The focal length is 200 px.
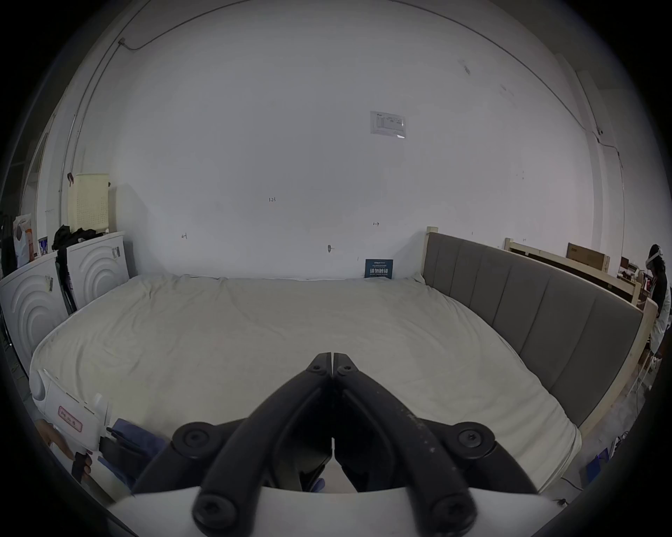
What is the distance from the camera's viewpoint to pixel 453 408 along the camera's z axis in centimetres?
31.9

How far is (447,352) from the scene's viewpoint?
0.496 meters

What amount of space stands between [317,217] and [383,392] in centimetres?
111.5

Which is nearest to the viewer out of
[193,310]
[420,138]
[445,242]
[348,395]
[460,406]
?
[348,395]

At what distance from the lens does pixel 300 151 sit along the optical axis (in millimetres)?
1005

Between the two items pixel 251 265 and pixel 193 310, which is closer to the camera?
pixel 193 310

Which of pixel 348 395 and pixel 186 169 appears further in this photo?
pixel 186 169

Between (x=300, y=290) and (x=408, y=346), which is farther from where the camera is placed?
(x=300, y=290)

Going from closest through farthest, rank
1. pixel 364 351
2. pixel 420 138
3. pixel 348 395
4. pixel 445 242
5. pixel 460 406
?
pixel 348 395
pixel 460 406
pixel 364 351
pixel 445 242
pixel 420 138

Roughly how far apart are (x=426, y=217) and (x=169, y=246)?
176.6cm

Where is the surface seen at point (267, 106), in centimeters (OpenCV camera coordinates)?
(-41.6, -99.4, 89.5)

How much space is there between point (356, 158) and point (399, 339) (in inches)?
38.74

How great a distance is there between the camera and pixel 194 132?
88.2 cm

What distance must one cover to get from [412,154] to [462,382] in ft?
3.969

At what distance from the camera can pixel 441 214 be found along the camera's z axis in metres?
1.161

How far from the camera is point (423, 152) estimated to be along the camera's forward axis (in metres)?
1.042

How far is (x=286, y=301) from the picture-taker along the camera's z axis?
842 mm

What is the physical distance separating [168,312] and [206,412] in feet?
1.850

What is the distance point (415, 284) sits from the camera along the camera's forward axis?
1.075 m

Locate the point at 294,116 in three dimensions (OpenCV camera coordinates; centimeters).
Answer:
(-24.4, -90.1, 93.6)

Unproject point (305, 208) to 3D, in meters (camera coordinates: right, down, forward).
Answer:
(-0.177, -0.347, 1.102)

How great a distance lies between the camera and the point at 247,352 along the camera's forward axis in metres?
0.499

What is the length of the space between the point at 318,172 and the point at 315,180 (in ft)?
0.176
